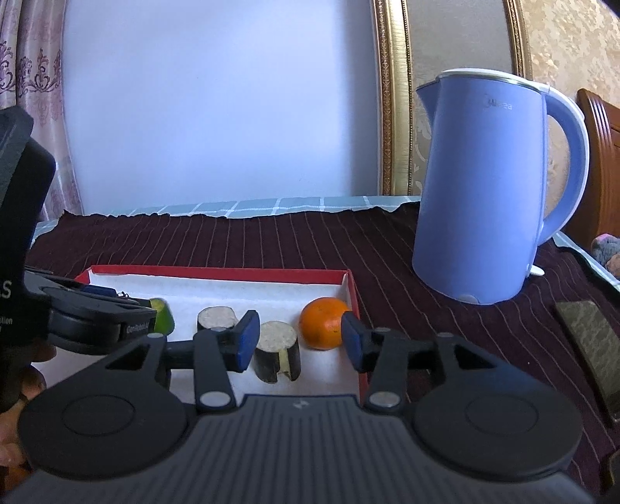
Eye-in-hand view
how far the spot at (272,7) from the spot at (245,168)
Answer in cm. roughly 49.2 cm
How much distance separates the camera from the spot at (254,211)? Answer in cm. roughly 54.3 cm
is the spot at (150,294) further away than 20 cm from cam yes
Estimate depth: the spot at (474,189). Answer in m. roughly 0.226 m
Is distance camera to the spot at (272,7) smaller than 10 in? no
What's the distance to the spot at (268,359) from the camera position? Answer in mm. roughly 179 mm
